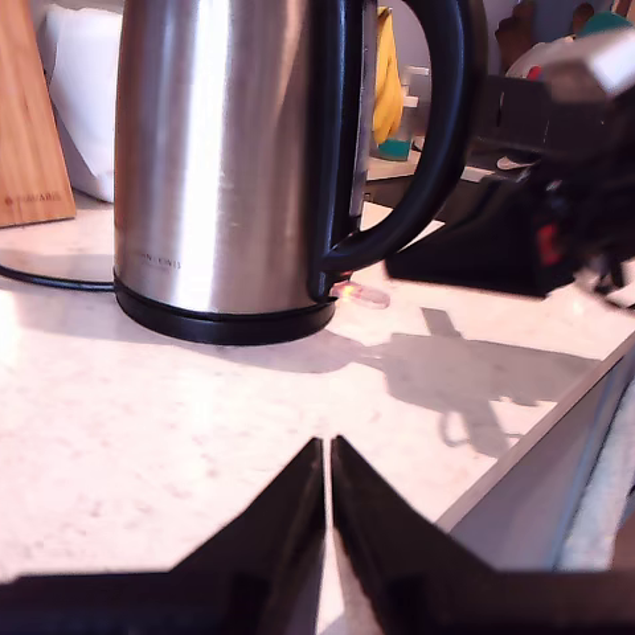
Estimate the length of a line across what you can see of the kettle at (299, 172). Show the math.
True size ≈ 19.4 cm
Opposite edges: (115, 172), (461, 172)
Size in the image = 461 − 115 = 346 px
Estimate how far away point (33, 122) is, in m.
0.524
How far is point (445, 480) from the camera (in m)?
0.261
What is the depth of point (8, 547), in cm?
20.1
